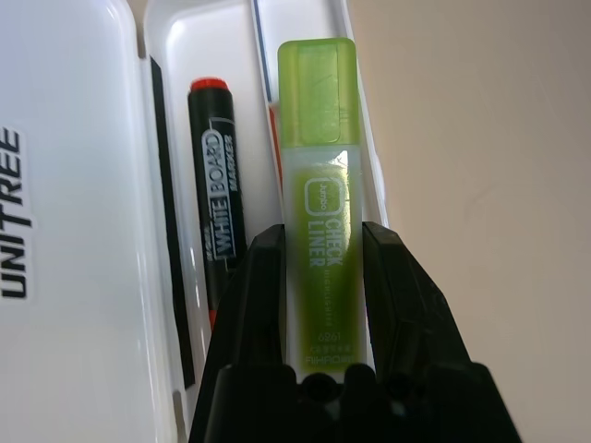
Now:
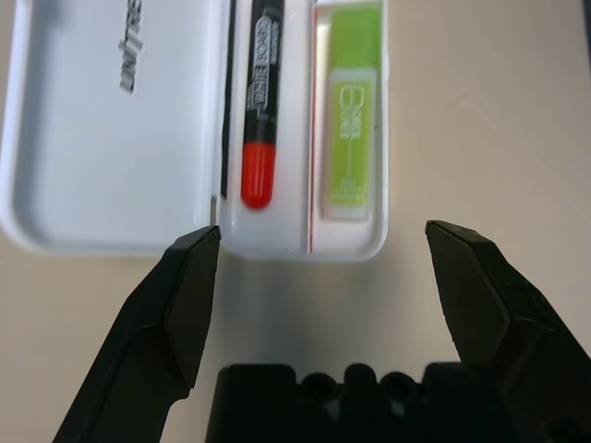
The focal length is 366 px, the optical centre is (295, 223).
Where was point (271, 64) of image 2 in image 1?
[232, 192]
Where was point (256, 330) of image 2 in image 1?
out of view
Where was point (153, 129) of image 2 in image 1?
[69, 340]
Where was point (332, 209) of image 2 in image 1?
hidden
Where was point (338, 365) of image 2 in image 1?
out of view
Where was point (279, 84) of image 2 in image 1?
[245, 214]
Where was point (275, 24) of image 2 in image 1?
[228, 138]
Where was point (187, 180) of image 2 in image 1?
[136, 386]
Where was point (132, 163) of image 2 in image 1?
[38, 415]
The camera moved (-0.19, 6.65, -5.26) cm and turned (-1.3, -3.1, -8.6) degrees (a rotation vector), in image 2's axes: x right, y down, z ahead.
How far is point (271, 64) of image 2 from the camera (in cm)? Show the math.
Match in image 1: (232, 192)
Lens distortion: small
With the camera's turn undone = (232, 192) rotated by (1.3, 3.1, 8.6) degrees = (258, 176)
Parallax in y = 176 - 64 = 112 px
Pixels from centre = 176 - 223 = -47 px
Depth = (focal length * move down - pixels from centre * move ahead) / parallax = (366 * 6.65 - (-47) * (-5.26)) / 112 = (2433.9 - 247.22) / 112 = 2186.68 / 112 = 19.5 cm
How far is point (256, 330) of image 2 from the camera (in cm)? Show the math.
Match in image 1: out of view, so can't triangulate
Depth ~ 18.7 cm
